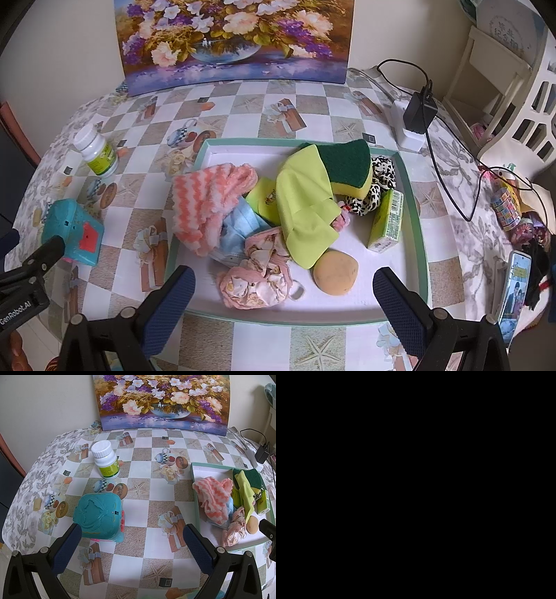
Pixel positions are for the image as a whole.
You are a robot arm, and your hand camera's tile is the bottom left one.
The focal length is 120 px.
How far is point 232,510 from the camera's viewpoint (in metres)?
0.204

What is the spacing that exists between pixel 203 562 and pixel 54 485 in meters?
0.416

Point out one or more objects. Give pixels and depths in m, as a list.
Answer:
- small cork (37, 504): 0.293 m
- teal plastic box (98, 512): 0.182 m
- white pill bottle (106, 461): 0.277 m
- flower painting (161, 391): 0.360 m

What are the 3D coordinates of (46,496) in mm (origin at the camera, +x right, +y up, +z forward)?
(-311, -31, 324)

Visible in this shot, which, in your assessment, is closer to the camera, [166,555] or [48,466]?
[166,555]

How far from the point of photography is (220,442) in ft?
1.295

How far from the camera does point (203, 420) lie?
0.409 meters

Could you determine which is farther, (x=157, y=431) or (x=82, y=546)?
(x=157, y=431)

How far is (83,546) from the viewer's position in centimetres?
23.0

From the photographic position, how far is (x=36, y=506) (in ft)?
0.959

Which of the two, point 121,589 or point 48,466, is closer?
point 121,589

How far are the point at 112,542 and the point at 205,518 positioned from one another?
218 millimetres

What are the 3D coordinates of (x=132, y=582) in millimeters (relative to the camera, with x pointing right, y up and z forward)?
(-9, -188, 181)

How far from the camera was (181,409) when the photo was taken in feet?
1.309

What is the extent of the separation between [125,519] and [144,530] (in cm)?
5.1

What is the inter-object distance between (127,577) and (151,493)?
0.204 meters

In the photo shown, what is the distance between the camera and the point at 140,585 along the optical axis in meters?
0.176

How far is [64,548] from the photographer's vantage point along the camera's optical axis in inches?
2.69
